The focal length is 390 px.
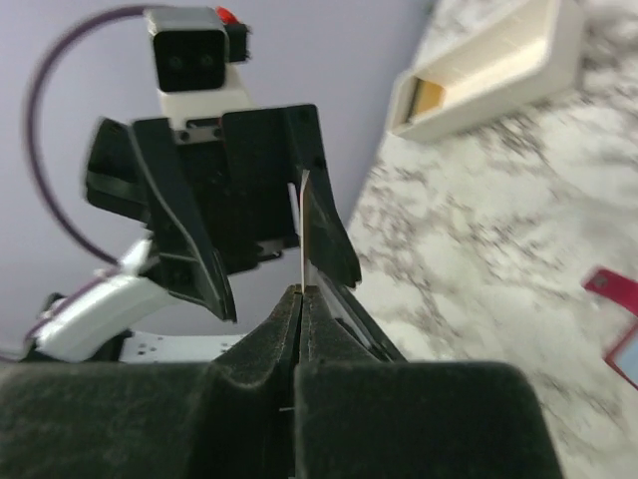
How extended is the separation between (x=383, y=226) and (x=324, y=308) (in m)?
0.549

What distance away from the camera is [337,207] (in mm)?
810

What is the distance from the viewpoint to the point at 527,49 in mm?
453

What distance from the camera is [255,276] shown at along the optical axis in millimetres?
822

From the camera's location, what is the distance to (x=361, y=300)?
2.157 ft

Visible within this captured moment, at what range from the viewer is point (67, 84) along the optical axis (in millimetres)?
609

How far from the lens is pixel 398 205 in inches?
24.74

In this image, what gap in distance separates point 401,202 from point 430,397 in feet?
2.001

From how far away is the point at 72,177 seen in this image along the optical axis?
656mm

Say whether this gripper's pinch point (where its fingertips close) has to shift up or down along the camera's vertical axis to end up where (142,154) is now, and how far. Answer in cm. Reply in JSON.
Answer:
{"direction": "up", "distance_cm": 6.6}

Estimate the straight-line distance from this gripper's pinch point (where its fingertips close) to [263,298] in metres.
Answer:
0.710

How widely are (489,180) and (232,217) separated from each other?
33.9 cm

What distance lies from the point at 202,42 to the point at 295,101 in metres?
0.523

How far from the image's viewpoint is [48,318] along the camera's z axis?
0.428 meters

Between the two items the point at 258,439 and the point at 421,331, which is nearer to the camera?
the point at 258,439

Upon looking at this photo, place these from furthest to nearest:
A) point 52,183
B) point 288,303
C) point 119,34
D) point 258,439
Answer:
1. point 52,183
2. point 119,34
3. point 288,303
4. point 258,439

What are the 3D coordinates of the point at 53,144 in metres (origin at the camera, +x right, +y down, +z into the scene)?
(-0.440, -0.160, 0.632)

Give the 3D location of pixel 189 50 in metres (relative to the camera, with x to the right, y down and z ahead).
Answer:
(-0.076, -0.110, 0.222)

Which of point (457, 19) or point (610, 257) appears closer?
point (610, 257)

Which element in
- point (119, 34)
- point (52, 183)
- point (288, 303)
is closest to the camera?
point (288, 303)

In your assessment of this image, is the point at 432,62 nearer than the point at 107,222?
Yes

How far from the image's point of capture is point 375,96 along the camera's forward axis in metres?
0.760

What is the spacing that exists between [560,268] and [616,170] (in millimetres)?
96

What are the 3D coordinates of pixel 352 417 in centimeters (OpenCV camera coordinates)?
(0.2, 1.4, 3.1)

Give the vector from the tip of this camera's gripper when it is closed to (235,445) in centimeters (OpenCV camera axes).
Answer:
(-0.5, 0.5, -10.1)

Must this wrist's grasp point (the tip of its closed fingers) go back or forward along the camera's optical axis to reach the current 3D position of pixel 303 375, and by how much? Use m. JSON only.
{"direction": "back", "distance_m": 0.116}

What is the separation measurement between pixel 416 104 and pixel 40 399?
60.9 cm
